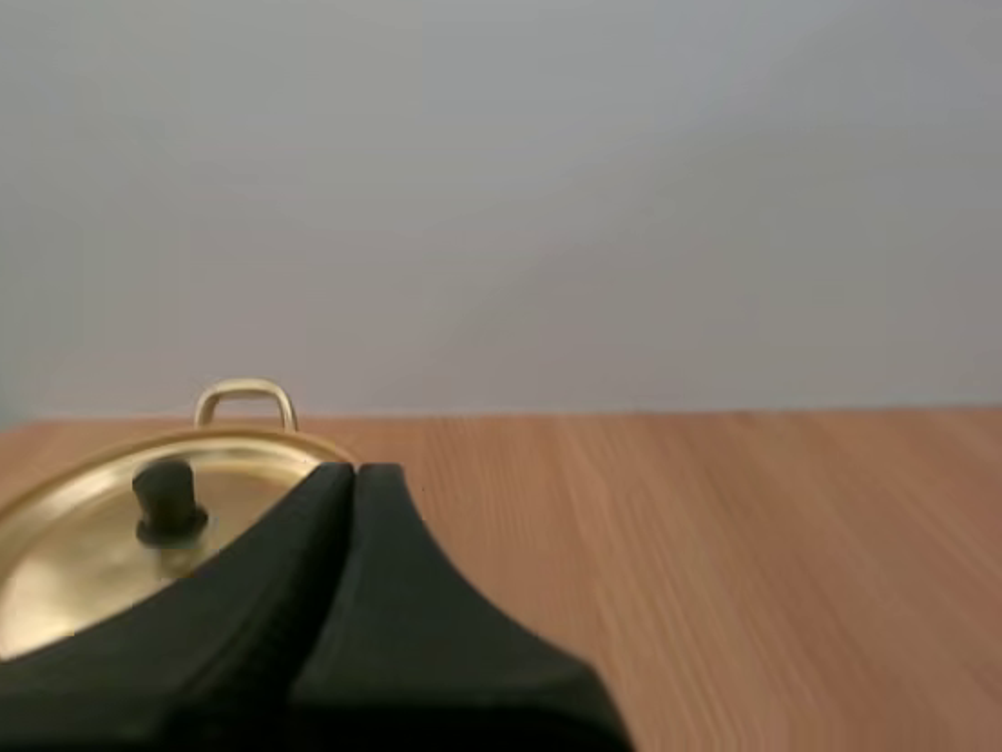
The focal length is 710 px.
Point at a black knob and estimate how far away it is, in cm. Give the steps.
Pixel: (174, 517)
Edge pixels: (166, 459), (173, 546)
Size in pixels = sqrt((173 - 166)^2 + (546 - 459)^2) = 87 px
Physical size: about 3.4 cm
Depth = focal length * physical size / size in pixels = 710 * 3.4 / 87 = 27.7 cm
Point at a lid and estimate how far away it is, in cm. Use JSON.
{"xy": [98, 539], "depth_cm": 29.2}
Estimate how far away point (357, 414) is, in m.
0.521
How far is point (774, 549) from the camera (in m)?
0.368
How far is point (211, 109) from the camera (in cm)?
43.7
